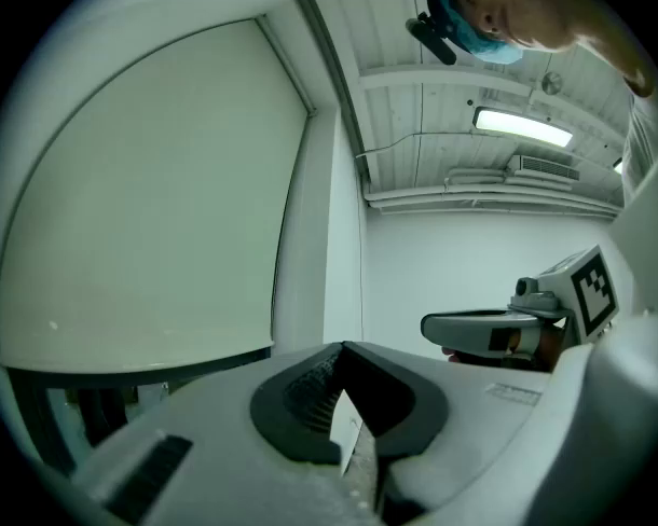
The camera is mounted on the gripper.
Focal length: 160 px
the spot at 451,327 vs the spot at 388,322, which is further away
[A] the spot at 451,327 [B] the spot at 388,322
B
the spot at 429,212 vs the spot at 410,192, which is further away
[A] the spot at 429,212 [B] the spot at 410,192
A
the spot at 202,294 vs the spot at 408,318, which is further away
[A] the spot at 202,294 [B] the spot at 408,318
B
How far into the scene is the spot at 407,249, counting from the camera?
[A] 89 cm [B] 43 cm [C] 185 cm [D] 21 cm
C
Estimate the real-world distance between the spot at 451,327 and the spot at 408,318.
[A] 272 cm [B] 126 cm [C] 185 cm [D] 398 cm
C
